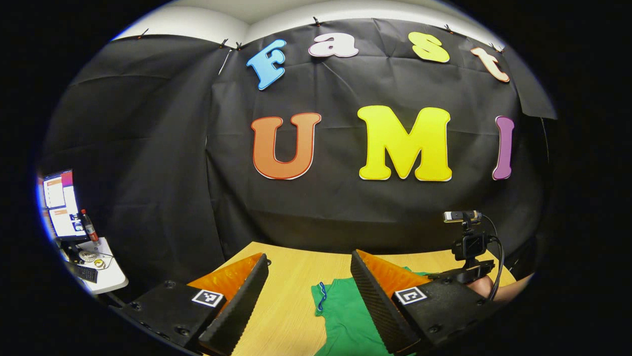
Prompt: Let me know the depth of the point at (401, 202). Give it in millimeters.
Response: 486 millimeters

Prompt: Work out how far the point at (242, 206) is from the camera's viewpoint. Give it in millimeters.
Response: 630 millimeters

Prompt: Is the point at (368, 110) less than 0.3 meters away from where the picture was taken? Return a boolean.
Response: false

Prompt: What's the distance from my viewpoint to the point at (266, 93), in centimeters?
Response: 52.2 centimeters

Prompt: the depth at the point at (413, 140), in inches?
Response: 17.2 inches

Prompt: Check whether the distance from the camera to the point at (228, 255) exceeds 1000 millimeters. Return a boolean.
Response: false

